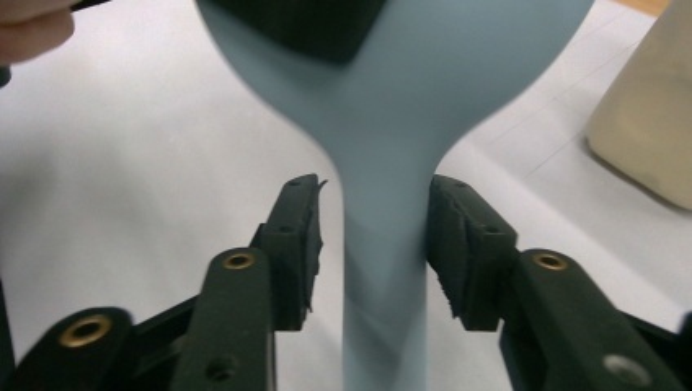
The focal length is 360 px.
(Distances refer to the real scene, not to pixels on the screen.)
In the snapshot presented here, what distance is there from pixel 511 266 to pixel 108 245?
20.8cm

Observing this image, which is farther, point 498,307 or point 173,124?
point 173,124

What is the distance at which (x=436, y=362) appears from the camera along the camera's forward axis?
0.157 m

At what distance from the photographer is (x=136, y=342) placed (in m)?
0.062

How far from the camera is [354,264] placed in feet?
0.321

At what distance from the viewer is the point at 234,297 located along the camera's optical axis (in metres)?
0.063

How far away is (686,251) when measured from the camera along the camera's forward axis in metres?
0.180

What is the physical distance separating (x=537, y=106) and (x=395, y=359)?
0.704 feet

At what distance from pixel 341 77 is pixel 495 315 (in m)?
0.062

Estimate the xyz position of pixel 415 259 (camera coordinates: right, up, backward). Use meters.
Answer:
(0.020, -0.017, -0.098)

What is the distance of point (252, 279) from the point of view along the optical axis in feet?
0.224

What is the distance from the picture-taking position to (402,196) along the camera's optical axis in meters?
0.092

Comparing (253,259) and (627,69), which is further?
(627,69)

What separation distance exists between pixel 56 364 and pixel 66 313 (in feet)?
0.531

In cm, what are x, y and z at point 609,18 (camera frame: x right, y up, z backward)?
(22.5, 15.1, -29.9)

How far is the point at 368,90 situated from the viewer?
7.7 cm

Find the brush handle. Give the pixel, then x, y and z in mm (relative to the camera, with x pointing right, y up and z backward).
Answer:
(384, 269), at (11, -20, -96)

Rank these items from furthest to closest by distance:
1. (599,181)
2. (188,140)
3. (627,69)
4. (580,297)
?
(188,140) → (599,181) → (627,69) → (580,297)
